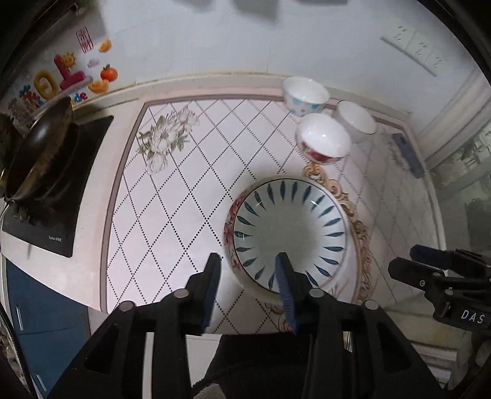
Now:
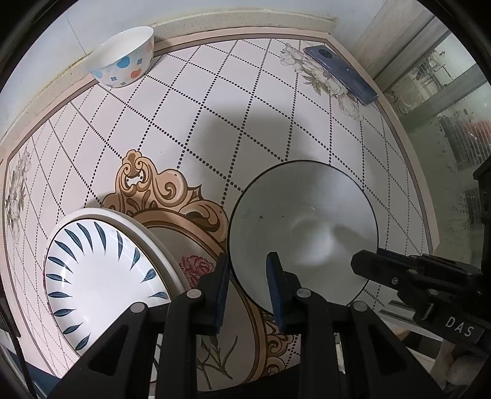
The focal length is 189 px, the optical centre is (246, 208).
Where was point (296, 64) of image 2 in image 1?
[388, 144]
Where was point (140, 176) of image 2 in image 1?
[318, 176]
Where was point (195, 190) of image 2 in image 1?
[345, 195]
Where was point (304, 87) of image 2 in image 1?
[391, 161]
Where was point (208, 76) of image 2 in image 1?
hidden
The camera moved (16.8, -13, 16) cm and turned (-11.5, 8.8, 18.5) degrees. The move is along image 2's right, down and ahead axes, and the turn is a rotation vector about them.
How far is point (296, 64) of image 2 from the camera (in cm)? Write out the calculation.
In image 1: (388, 144)
Lens distortion: too large to triangulate
Estimated depth ≈ 23.7 cm
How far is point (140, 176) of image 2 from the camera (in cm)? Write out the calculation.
In image 1: (318, 176)
Lens distortion: too large to triangulate
Estimated depth ≈ 18.3 cm
